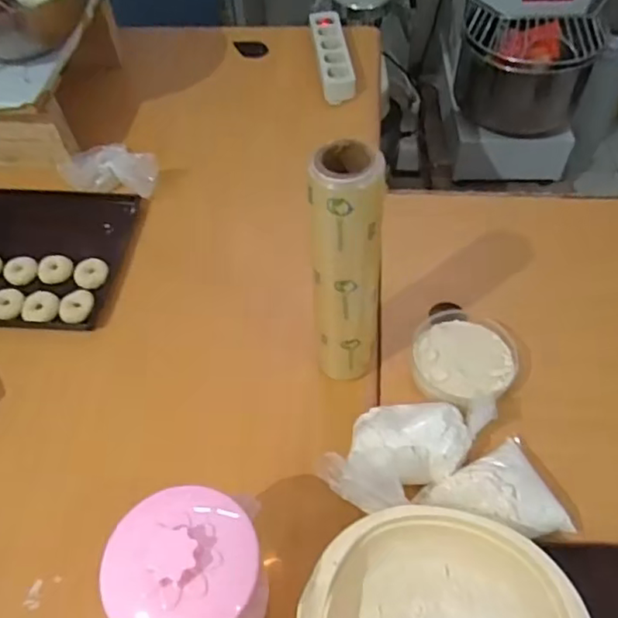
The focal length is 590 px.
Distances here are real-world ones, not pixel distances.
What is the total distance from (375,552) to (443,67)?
1.83 meters

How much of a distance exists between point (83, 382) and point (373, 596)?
425 mm

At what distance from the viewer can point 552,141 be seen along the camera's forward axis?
1.71 metres

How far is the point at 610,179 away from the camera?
2.06 m

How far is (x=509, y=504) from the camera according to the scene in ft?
1.87

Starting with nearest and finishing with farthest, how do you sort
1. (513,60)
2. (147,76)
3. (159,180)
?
(159,180) < (147,76) < (513,60)

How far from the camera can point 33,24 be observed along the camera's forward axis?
2.769 feet

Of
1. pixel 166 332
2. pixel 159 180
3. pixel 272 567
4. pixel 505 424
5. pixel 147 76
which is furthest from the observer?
pixel 147 76

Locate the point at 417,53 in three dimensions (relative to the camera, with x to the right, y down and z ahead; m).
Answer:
(0.392, -0.925, 2.147)

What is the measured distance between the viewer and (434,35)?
82.30 inches

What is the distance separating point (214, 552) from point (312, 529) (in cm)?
16.8

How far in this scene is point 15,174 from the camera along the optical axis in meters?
0.96

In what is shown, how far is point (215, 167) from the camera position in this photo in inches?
36.54

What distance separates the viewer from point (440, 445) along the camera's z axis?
0.61m

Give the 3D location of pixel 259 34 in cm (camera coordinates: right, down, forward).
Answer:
(-9.8, -54.1, 116.8)

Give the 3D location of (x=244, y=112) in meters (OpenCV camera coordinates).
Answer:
(-0.109, -0.333, 1.007)

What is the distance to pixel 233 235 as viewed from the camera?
2.844 feet

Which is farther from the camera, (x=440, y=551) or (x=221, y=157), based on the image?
(x=221, y=157)

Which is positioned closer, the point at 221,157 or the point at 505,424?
the point at 505,424

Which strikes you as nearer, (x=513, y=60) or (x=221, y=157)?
(x=221, y=157)

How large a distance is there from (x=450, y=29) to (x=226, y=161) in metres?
1.41

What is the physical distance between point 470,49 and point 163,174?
1083 mm

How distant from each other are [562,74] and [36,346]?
1446mm
